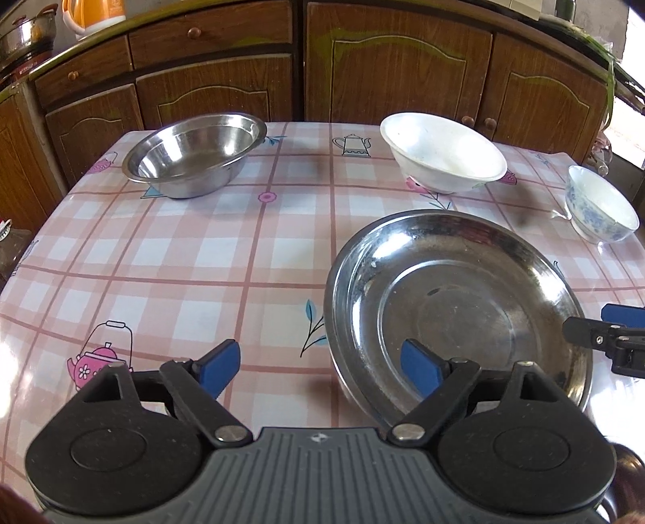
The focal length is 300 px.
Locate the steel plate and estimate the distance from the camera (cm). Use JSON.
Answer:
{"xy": [456, 310], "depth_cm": 21.2}

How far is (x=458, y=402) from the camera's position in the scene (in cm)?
7.2

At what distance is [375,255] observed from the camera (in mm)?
221

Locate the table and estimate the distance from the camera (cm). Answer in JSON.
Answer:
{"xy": [169, 262], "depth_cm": 24.0}

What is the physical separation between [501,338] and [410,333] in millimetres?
75

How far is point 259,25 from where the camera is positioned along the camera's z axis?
0.419 m

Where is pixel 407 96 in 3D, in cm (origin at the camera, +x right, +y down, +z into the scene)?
(17.5, -36.2, 51.7)

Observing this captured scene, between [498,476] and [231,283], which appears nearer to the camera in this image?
[498,476]

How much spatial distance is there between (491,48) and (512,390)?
65.4cm

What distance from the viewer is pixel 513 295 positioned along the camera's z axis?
218mm

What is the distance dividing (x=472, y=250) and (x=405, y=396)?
143 mm

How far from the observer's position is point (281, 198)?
29.6cm

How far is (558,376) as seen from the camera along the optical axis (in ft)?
0.528

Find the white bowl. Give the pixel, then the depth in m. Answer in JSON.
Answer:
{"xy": [444, 155], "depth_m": 0.344}

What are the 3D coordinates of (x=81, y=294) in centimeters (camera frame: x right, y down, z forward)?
(-22.1, 1.8, 21.2)

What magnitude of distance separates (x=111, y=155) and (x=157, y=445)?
0.497 metres

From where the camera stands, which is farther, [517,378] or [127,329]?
[127,329]

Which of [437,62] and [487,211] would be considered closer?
[487,211]

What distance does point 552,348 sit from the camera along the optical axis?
18.0 cm

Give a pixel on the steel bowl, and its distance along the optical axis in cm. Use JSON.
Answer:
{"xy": [194, 155], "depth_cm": 32.9}

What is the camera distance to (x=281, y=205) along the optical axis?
0.289 meters
